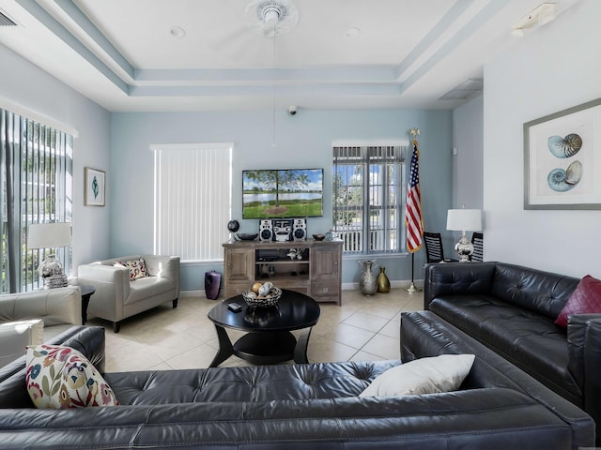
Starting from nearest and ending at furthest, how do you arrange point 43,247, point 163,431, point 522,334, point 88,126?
point 163,431 → point 522,334 → point 43,247 → point 88,126

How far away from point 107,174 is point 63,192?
93 cm

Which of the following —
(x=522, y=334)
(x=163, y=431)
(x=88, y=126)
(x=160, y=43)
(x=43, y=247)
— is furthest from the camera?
(x=88, y=126)

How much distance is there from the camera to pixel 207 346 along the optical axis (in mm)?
2797

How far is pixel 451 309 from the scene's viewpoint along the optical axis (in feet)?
8.05

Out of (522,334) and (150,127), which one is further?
(150,127)

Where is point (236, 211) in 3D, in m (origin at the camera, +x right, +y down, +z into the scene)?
(-1.03, -0.22, 4.52)

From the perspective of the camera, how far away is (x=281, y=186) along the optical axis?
14.5 feet

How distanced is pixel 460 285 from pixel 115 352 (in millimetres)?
3388

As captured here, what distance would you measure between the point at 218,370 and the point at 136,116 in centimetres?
429

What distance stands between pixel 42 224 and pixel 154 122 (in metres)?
2.41

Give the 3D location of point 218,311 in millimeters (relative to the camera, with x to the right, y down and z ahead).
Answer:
(-724, 765, 2490)

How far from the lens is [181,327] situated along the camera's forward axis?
10.7 feet

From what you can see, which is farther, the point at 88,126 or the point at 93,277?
the point at 88,126

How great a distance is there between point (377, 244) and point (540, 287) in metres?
2.54

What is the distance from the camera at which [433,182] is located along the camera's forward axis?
474 cm

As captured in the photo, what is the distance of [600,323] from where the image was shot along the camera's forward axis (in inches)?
54.2

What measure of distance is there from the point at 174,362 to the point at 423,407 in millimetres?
2352

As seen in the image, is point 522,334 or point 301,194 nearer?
point 522,334

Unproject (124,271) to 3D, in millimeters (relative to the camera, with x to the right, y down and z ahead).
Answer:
(-1975, 521, 3172)

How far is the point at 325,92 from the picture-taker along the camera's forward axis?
153 inches

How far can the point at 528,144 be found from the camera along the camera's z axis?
9.00 ft

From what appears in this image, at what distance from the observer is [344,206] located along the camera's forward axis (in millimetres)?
4668
